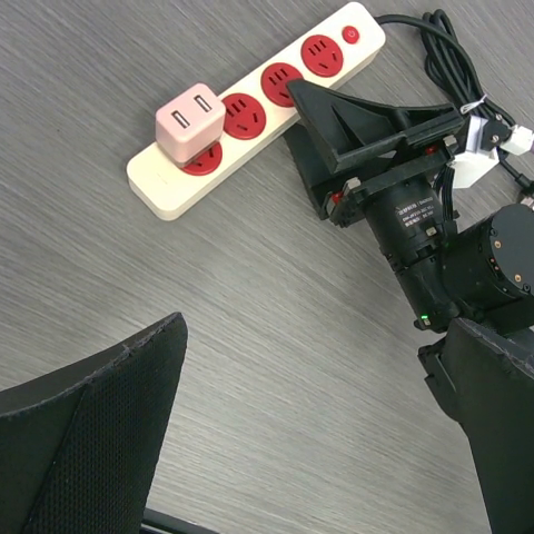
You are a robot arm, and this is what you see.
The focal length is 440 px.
(1) If the image were flipped so that up becomes down, which side of the plug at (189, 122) would the power strip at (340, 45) be on, left or right?
Solution: right
(2) If the plug slides left in the image, does the sideways gap between it and the power strip get smaller?
Solution: no
